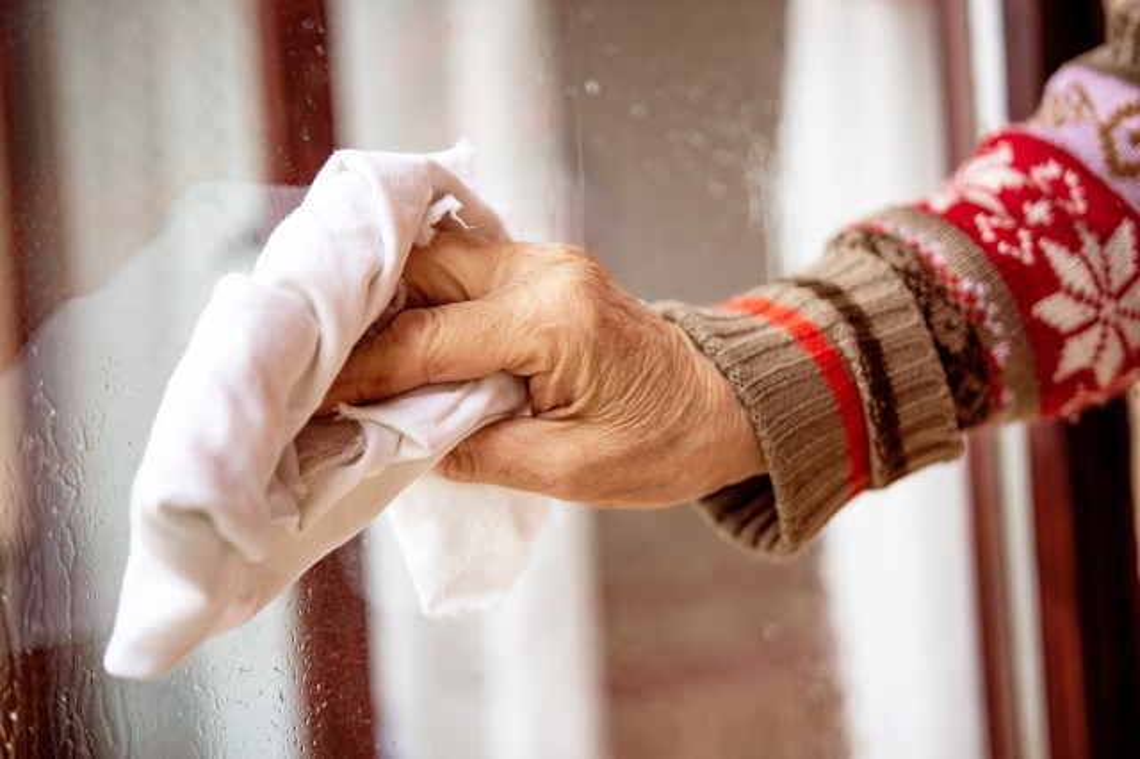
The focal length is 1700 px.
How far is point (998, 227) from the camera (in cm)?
65.8
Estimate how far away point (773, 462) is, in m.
0.617
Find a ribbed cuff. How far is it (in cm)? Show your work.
Pixel: (823, 392)
Edge pixels: (781, 553), (859, 253)
Apparent span = √((859 - 781)² + (553 - 253)²) = 310 px
Real span ≈ 11.5 cm
Depth = focal length · real span / apparent span = 1700 · 11.5 / 310 = 63.1 cm
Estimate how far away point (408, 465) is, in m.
0.529
